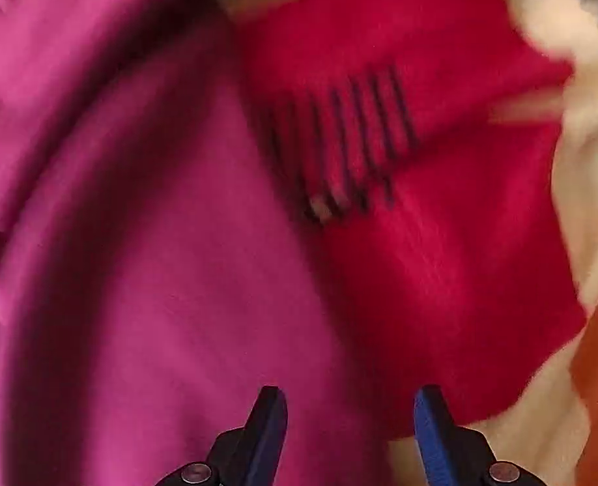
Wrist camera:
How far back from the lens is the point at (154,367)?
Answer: 14.3 cm
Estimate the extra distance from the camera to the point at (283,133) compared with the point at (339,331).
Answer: 2.7 cm
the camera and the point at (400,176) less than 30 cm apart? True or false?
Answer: true
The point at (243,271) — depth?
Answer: 14.4 cm
